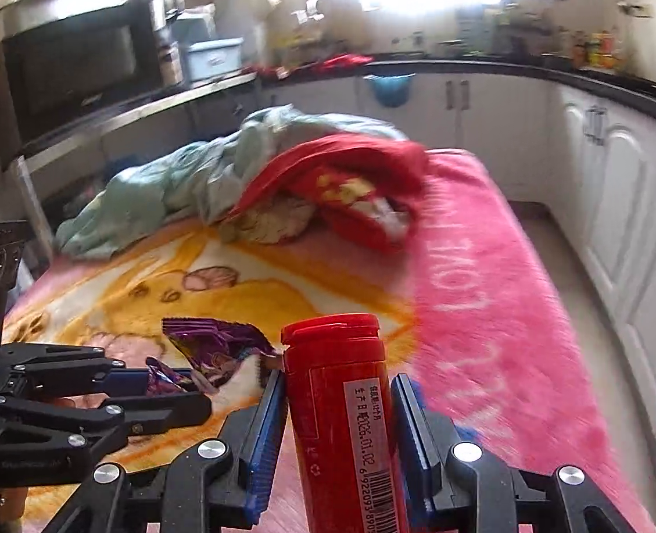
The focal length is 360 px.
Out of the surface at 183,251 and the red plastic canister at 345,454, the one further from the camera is the surface at 183,251.
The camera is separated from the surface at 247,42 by 156 cm.
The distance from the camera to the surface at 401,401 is 10 cm.
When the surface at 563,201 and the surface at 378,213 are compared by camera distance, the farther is the surface at 563,201.
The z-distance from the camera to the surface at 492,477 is 6 cm.
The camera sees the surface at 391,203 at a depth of 39 cm.
